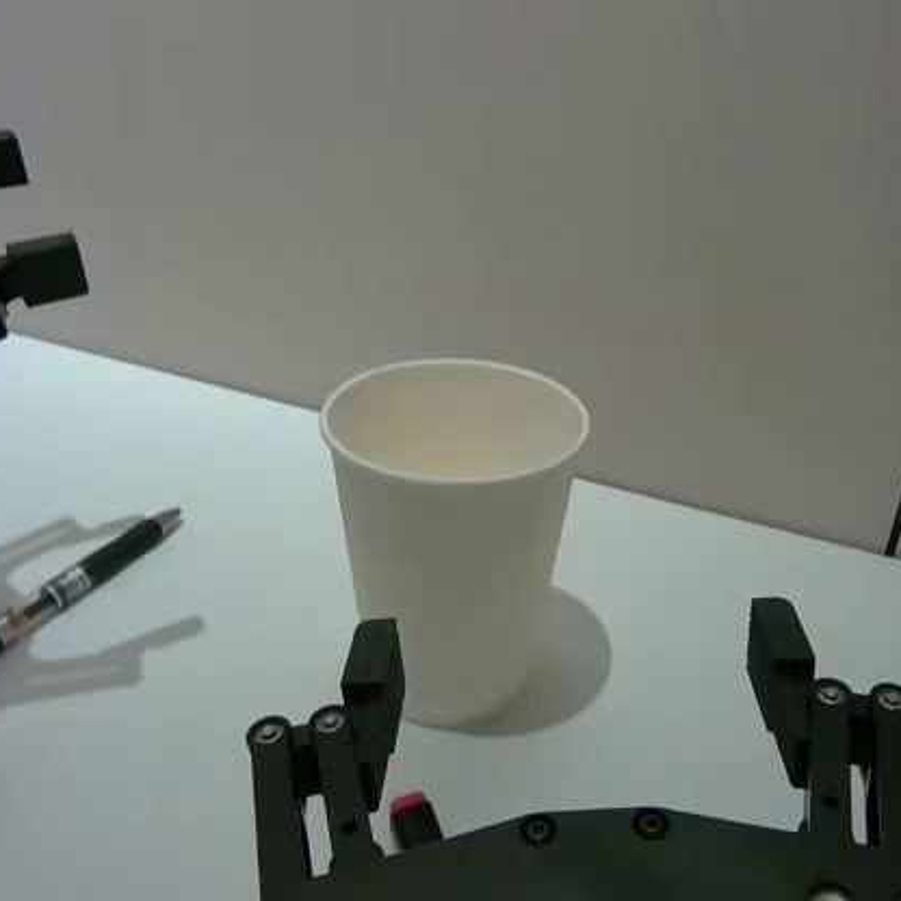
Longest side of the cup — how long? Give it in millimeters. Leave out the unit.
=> 134
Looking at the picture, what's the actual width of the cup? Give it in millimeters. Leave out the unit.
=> 76
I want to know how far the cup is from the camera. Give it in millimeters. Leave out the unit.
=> 339
